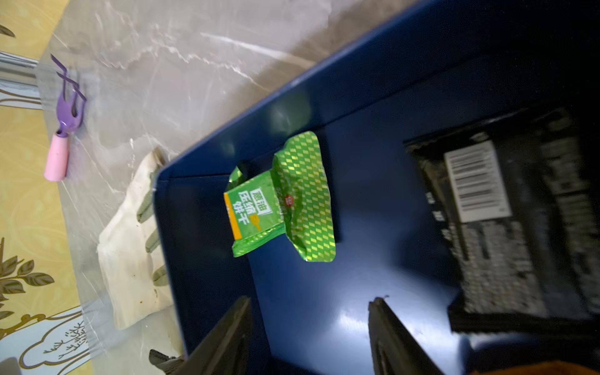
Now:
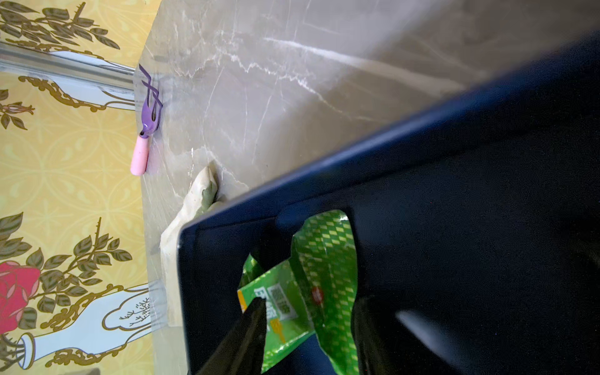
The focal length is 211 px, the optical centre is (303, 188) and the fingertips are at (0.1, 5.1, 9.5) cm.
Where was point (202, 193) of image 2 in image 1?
[150, 177]
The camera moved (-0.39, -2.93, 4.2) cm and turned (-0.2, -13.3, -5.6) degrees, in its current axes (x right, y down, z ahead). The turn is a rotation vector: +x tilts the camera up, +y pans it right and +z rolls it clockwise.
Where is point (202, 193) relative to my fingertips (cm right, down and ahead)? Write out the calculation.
Match in image 1: (150, 177)
Lens distortion: small
Without the rotation = (150, 177) rotated by (0.2, 13.3, 5.6) degrees = (216, 167)
Parallax in y = 167 - 193 = -26 px
Pixels from centre = 167 - 188 = -21 px
Depth = (focal length × move down - pixels from centre × move ahead) / parallax = (211 × (-2.93) - (-21) × 4.2) / (-26) = (-618.23 - (-88.2)) / (-26) = -530.03 / (-26) = 20.4 cm
Right of the camera = (x - centre x) × depth / focal length = (202 - 303) × 20.4 / 211 = -9.8 cm
Down from the camera = (y - centre y) × depth / focal length = (193 - 188) × 20.4 / 211 = 0.5 cm
Offset = (right, down, depth) - fingertips = (-9.8, 0.5, 20.4) - (0.1, 5.1, 9.5) = (-9.9, -4.6, 10.9) cm
Between the fingers? no
